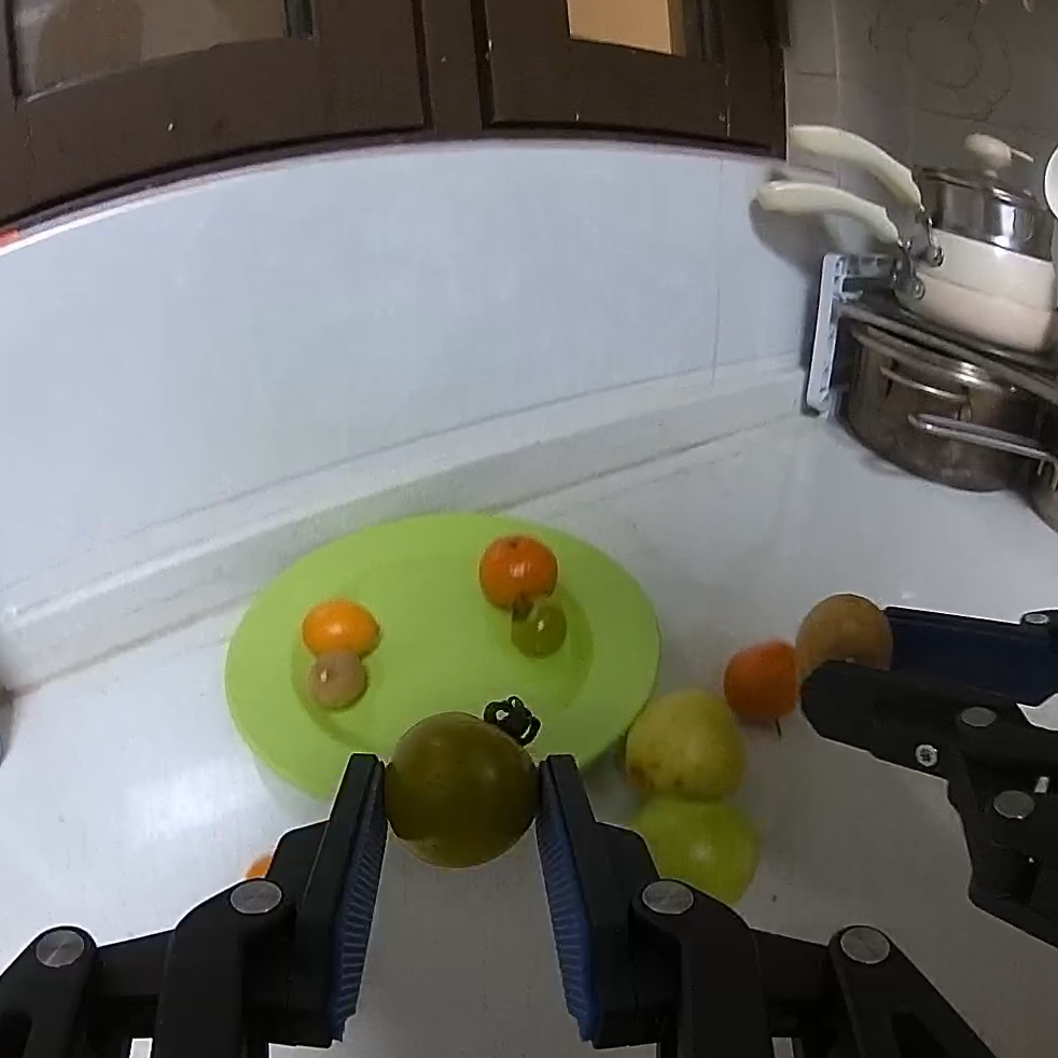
After img = np.fliplr(img), which side of the yellow-green pear is the dark green tomato at (x=458, y=788) on, left or right?
(A) right
(B) left
(A)

Would `dist(the dark green tomato at (x=458, y=788)) < dist(the green apple)` evaluate to true, with dist measured from the camera?
(A) no
(B) yes
(B)

Pulling a string tight with the yellow-green pear as the anchor and the dark green tomato at (x=458, y=788) as the far end, which way does it stretch in the image, right or left?
(A) right
(B) left
(B)

Which of the image's two halves, left or right, should you print if you want the green apple out of the print?
(A) right
(B) left
(B)

Once the photo is flipped left to right, which side of the frame holds the green apple, left or right?
(A) right
(B) left
(B)

In a depth map where nearer surfaces are rendered brighter, which of the yellow-green pear or the dark green tomato at (x=458, y=788) would appear darker?
(A) the yellow-green pear
(B) the dark green tomato
(A)

